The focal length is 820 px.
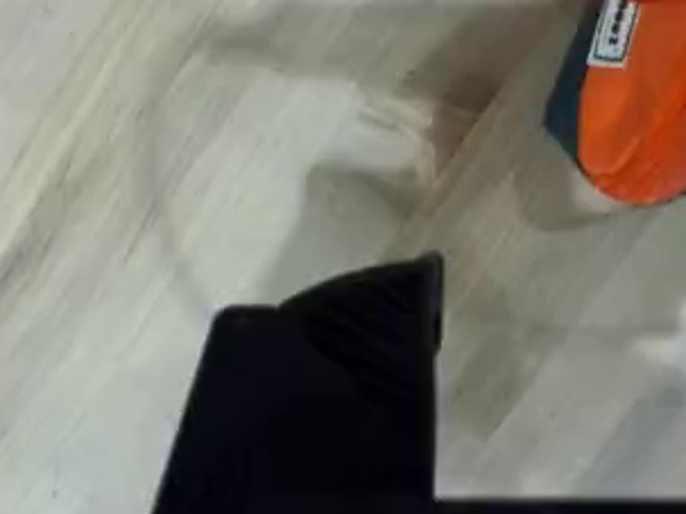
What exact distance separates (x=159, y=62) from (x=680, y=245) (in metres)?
0.246

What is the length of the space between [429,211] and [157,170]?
0.399 feet

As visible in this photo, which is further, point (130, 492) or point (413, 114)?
point (130, 492)

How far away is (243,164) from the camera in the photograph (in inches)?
14.67

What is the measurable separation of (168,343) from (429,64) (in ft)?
0.566

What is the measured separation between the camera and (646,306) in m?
0.368

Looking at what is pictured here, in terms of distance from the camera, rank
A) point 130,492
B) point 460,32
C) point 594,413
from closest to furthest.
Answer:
point 460,32
point 594,413
point 130,492

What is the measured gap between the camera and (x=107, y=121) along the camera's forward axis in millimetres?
375

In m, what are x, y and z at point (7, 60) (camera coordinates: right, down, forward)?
(-0.144, -0.086, 0.374)

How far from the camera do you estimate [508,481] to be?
0.388 meters

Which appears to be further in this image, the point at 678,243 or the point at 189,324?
the point at 189,324

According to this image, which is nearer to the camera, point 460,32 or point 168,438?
point 460,32

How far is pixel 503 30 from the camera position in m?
0.352

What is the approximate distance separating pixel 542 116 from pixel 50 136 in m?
0.217

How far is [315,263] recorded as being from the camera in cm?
37.8

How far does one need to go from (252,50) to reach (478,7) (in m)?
0.101

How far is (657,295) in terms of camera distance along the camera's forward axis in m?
0.367

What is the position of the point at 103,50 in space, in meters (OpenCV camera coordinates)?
(-0.103, -0.090, 0.369)

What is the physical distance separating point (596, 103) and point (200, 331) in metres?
0.203

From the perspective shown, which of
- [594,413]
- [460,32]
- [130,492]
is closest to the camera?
[460,32]

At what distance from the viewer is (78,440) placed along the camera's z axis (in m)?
0.404

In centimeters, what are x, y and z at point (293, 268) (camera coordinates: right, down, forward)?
(-2.2, 0.5, 37.9)

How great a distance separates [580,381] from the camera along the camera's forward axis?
0.377 m
